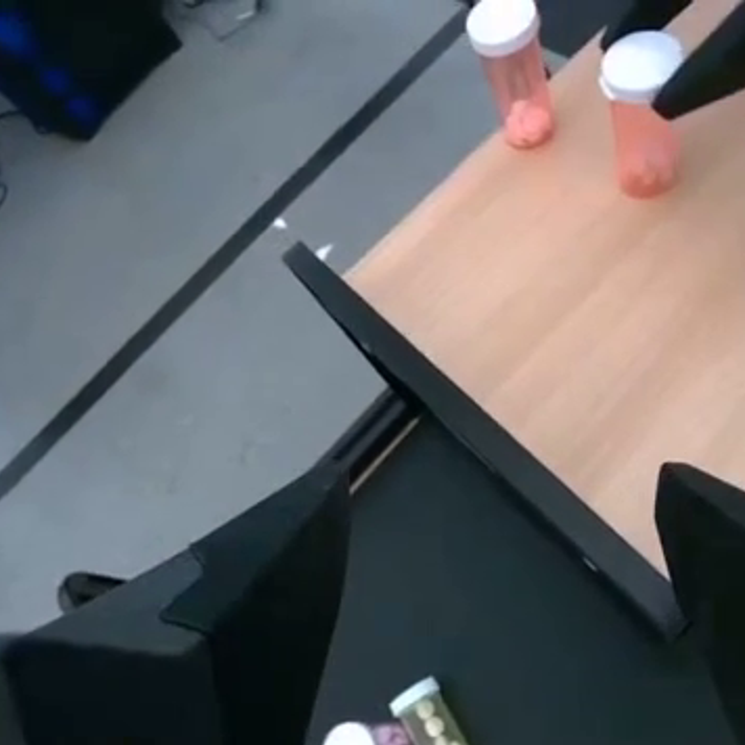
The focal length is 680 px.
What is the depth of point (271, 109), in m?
1.87
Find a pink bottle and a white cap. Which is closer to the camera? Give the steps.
Pink bottle: at (517, 95), depth ≈ 27.6 cm
White cap: at (643, 59), depth ≈ 22.1 cm
Comparison: 22.1 < 27.6
Closer to the camera: white cap
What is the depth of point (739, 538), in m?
0.08
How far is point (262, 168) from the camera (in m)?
1.80
